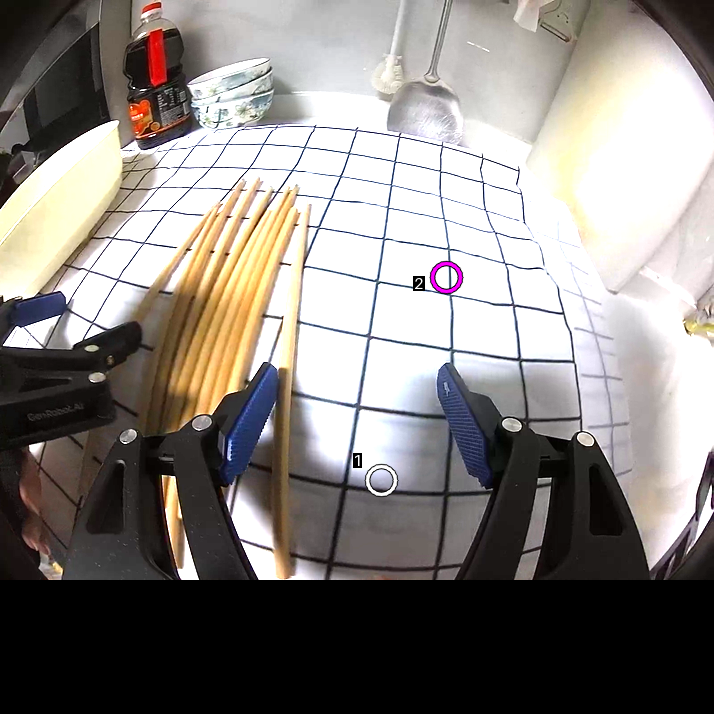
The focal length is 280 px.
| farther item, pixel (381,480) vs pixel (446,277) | pixel (446,277) |
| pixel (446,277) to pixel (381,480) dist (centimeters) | 13 |
